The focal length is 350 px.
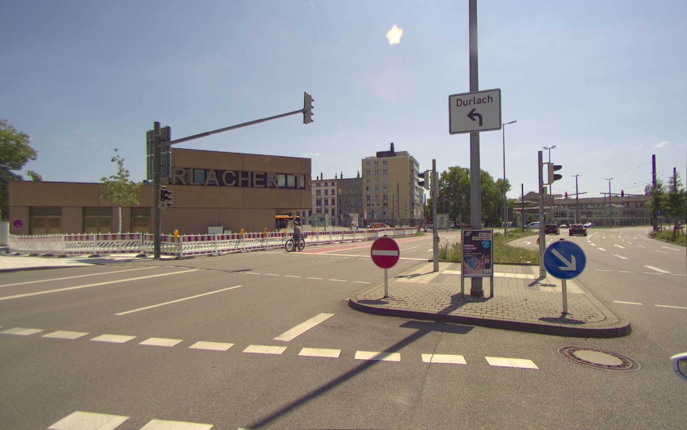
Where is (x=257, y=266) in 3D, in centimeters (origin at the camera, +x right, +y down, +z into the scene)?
(-288, 152, 1141)

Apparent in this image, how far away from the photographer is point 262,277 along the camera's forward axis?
930 centimetres

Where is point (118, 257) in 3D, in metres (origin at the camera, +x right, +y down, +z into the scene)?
(-9.73, 1.65, 15.05)

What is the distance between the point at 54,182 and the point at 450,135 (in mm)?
29172

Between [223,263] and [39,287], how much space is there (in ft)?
16.6

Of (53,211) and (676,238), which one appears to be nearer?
(53,211)

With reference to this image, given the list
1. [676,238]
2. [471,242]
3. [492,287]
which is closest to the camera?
[471,242]

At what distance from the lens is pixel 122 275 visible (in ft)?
30.5

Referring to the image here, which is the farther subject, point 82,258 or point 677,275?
point 82,258

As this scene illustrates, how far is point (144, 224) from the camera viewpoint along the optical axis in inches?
1097

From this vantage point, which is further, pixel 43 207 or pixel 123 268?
pixel 43 207

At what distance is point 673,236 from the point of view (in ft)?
97.0

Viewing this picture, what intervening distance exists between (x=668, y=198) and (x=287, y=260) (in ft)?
128

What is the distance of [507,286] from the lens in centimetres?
760

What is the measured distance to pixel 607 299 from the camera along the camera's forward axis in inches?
277

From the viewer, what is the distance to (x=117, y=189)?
2032 cm

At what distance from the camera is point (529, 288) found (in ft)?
24.4

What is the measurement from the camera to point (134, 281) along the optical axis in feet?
27.4

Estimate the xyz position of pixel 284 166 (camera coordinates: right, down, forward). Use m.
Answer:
(-5.71, -4.60, 32.79)

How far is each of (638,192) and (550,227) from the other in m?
14.5

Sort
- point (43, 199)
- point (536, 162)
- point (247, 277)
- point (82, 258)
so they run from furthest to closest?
point (43, 199), point (82, 258), point (536, 162), point (247, 277)

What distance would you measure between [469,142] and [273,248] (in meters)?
14.5

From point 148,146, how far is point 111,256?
18.0 feet
